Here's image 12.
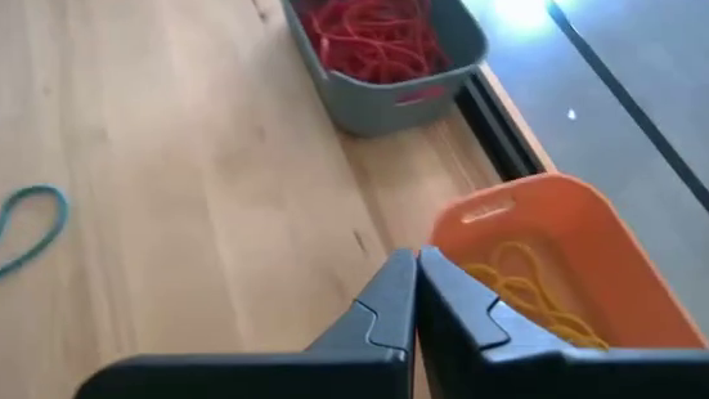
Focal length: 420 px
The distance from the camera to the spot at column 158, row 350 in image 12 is 207 millimetres.
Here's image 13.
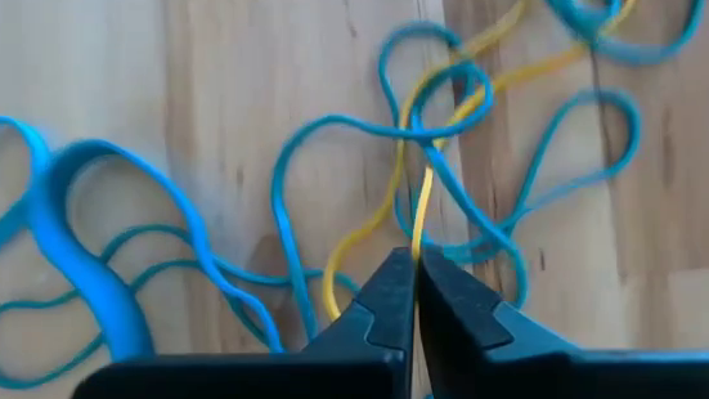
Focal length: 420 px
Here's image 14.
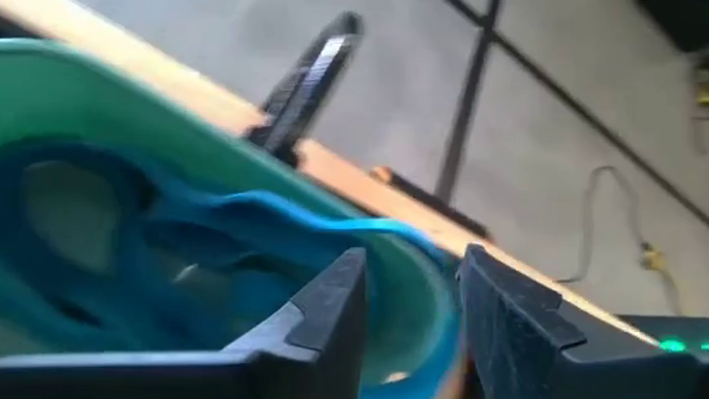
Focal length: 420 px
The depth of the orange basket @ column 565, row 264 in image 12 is 236 millimetres.
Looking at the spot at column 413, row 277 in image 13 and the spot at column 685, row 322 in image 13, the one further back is the spot at column 685, row 322 in image 13.
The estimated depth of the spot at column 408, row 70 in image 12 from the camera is 270 millimetres.
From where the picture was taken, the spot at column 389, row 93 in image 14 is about 1337 millimetres away.
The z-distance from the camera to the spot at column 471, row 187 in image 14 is 1434 millimetres.
